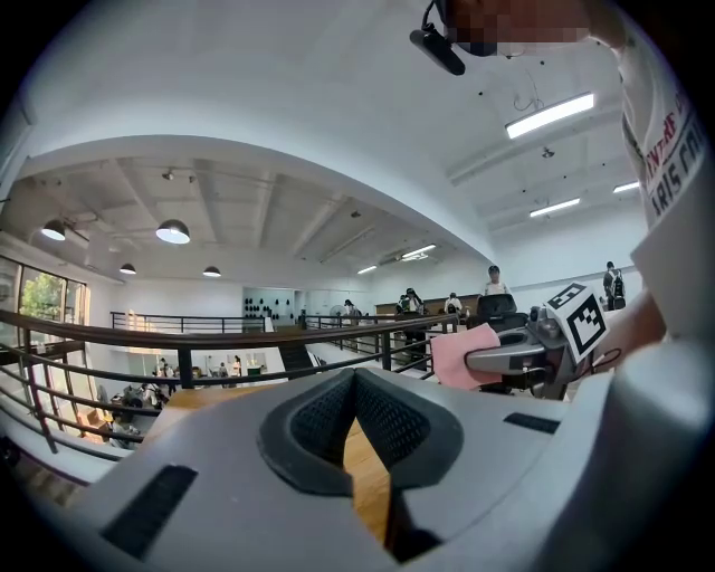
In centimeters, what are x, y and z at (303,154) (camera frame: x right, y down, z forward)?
(-34.3, -87.7, 92.6)

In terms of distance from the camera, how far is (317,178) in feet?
3.60

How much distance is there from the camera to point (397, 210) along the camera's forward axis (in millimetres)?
1591

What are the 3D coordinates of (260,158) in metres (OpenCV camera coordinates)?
(-0.592, -0.812, 0.829)

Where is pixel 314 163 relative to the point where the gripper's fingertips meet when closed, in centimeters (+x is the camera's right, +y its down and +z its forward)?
(-28.0, -88.0, 85.9)

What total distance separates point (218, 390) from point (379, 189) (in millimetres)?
1660

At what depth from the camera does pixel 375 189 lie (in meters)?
1.28

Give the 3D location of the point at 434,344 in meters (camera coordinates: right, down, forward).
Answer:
(0.118, 0.087, 0.232)

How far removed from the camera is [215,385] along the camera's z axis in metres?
0.55

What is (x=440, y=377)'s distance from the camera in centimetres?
20.5

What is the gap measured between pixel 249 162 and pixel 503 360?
1.41 metres

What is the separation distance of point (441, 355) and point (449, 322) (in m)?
1.73

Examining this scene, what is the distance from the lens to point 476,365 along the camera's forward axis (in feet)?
0.59

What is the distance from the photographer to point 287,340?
2.592ft

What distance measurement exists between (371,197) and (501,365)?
1499 mm

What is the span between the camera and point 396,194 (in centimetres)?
144.5

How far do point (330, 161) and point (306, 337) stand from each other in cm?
119.3

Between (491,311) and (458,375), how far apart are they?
1.28 m

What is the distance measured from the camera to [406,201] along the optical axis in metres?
1.53
